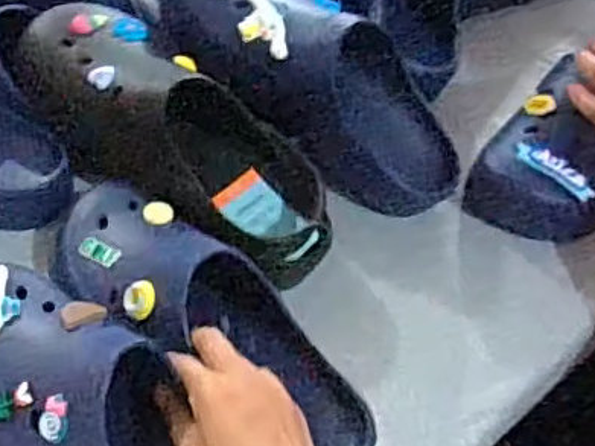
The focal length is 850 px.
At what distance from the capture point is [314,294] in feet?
2.045

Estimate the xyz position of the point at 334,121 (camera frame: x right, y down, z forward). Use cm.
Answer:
(2.6, -7.7, 64.7)

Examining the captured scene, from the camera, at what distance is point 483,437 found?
0.604 meters

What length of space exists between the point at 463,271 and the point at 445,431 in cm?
13.1

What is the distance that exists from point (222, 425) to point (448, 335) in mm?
231

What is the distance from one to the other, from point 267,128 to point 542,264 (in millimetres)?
232

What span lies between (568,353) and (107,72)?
1.249 ft

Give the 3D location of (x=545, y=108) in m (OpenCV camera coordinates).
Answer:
(0.190, -0.091, 0.703)

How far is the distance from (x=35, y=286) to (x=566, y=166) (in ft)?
1.317

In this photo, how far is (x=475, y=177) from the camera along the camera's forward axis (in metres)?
0.704

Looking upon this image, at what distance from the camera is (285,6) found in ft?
2.088

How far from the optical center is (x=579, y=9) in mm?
949

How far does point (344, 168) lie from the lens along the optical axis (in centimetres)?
65.4

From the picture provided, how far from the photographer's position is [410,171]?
679 mm

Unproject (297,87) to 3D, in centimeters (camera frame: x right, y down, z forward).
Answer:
(-0.1, -10.1, 63.4)

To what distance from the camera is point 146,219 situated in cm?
57.9

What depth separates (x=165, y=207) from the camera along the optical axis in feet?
1.910
